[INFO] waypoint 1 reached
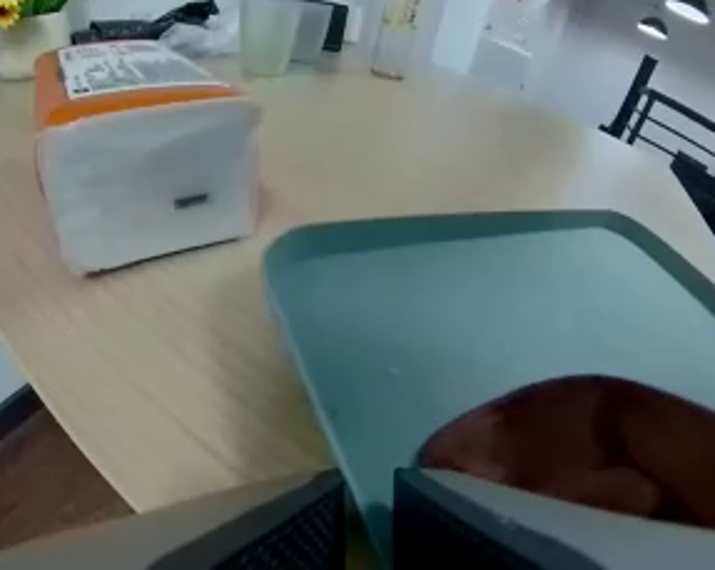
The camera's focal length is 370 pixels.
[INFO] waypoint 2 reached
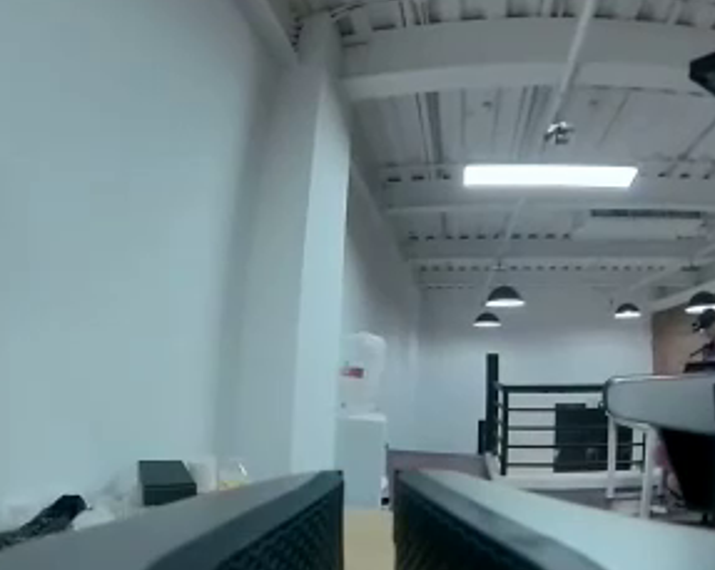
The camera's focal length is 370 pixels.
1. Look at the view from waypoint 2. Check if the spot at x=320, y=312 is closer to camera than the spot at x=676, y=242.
yes
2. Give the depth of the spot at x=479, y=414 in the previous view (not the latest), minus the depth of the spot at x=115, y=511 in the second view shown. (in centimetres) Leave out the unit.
-51.1
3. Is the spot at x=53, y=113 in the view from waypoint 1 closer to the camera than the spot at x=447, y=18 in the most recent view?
yes
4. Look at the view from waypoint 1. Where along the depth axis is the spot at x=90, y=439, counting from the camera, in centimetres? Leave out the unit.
10.3
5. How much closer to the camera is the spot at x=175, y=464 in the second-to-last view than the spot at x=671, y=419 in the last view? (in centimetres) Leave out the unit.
5.1
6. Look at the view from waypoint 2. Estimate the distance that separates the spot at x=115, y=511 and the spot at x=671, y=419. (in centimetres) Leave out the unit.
93.7
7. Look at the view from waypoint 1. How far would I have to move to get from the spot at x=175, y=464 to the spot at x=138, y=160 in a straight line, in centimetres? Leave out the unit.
11.3
